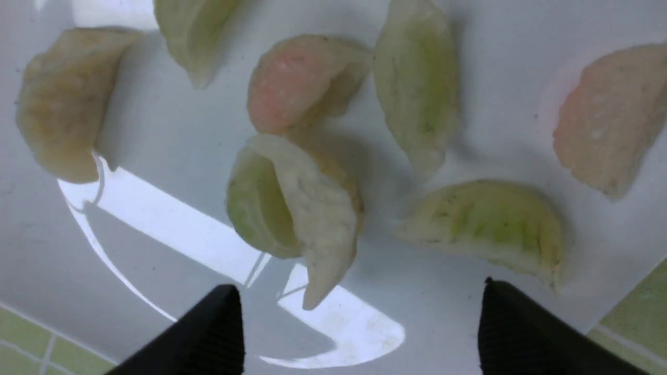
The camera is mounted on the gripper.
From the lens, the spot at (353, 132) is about 15 cm away.
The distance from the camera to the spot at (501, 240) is 15 cm.
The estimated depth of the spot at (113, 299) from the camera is 19 cm.
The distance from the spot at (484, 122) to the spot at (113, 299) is 16 cm.
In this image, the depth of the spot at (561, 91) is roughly 14 cm.
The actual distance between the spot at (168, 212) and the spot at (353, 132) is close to 7 cm.
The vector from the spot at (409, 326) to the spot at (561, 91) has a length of 10 cm.
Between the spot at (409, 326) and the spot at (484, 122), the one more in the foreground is the spot at (484, 122).
